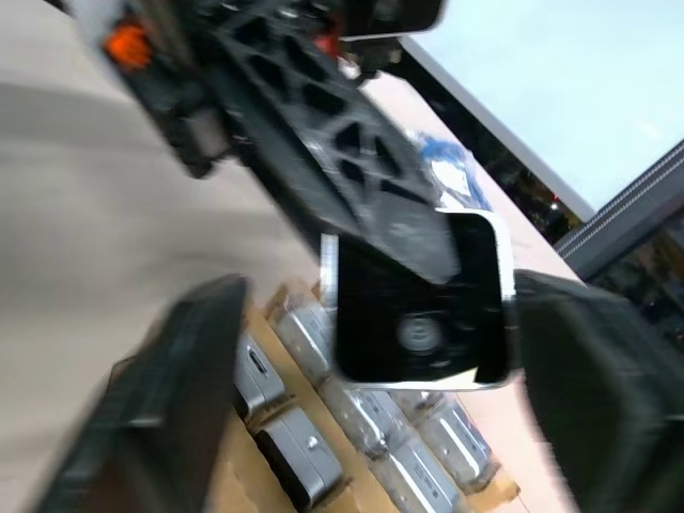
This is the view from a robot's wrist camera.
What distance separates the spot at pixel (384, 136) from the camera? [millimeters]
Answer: Roughly 91 mm from the viewpoint.
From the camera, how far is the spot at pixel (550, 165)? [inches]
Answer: I'd say 32.5 in.
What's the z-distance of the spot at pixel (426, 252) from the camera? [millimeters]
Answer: About 93 mm from the camera.
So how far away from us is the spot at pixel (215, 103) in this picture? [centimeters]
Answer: Roughly 10.5 cm from the viewpoint.
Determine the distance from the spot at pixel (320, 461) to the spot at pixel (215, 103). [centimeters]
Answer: Close to 15.6 cm.
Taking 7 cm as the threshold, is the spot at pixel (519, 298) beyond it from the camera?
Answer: yes
